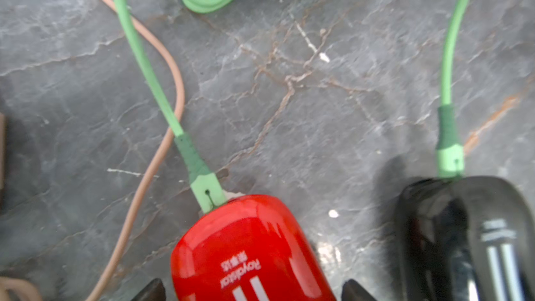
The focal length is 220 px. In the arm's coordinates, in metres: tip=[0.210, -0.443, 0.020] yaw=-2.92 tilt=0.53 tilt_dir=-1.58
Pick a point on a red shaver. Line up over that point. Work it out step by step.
Red shaver: at (254, 295)
Spot straight below the gripper: (254, 286)
Offset right in the picture ≈ -0.003 m
Offset up in the picture ≈ 0.008 m, after correcting for the viewing angle (in raw pixels, the point is below the landing spot)
Picture right, in the arm's axes = (cos(yaw), sin(yaw)) = (cos(-2.92), sin(-2.92)) = (-0.976, -0.220)
Picture up, in the arm's axes = (-sin(yaw), cos(yaw)) = (0.220, -0.976)
Move = offset right × picture right + offset up × picture up = -0.003 × (-0.976, -0.220) + 0.008 × (0.220, -0.976) = (0.005, -0.007) m
Target = tip + move = (0.210, -0.443) + (0.005, -0.007) = (0.215, -0.450) m
Length of the move = √(0.005² + (-0.007)²) = 0.009 m
Already lined up (within 0.02 m)? 0.009 < 0.02, so yes
